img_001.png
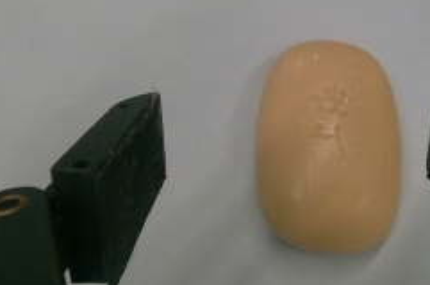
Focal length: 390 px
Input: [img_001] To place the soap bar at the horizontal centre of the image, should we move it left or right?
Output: left
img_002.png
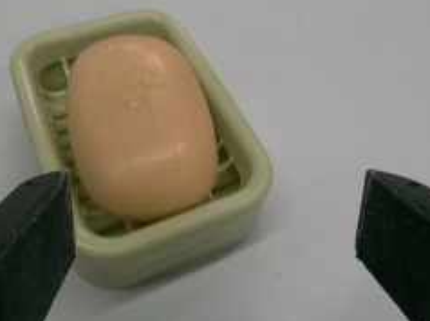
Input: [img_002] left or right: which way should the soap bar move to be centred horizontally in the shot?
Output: right
